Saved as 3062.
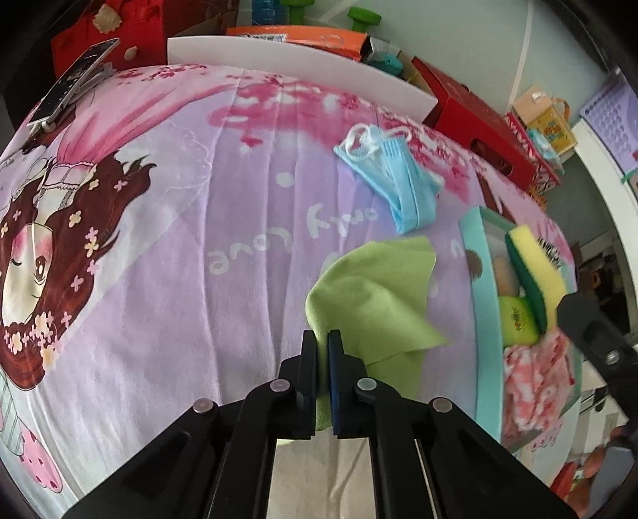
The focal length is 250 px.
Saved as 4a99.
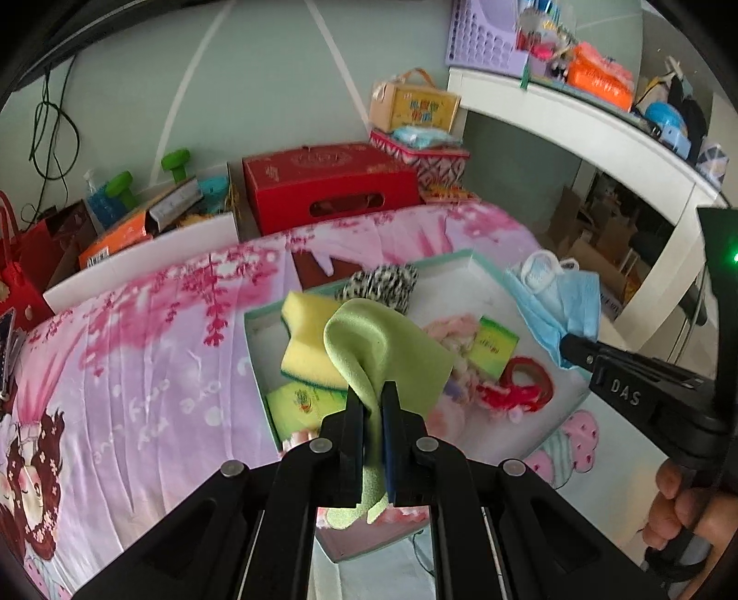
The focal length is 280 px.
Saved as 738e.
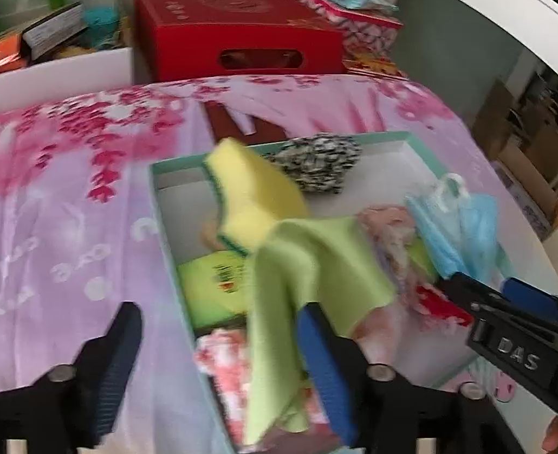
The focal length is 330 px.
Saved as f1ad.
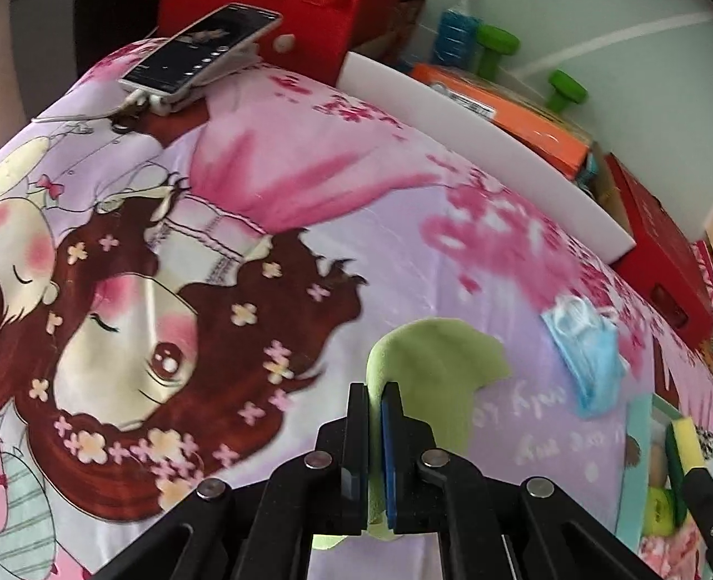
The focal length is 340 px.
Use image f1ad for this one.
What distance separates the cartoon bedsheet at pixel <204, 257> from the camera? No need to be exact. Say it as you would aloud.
one hundred seventy-four millimetres
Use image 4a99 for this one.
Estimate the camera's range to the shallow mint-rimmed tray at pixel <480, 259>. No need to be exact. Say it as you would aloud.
three hundred forty-one millimetres
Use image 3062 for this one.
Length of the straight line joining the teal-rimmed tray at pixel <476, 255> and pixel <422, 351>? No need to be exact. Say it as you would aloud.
one hundred seven millimetres
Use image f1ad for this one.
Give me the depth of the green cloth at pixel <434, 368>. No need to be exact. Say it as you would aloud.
one hundred thirty-nine millimetres
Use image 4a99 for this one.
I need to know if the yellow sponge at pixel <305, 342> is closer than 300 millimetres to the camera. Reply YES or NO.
YES
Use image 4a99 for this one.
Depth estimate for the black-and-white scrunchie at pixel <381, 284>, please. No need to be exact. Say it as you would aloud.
two hundred sixty millimetres
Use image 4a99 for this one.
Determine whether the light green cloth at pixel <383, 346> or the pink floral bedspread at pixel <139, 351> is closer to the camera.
the light green cloth
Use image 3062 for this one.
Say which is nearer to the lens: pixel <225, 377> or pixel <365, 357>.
pixel <225, 377>
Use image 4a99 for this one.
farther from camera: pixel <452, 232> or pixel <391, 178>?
pixel <391, 178>
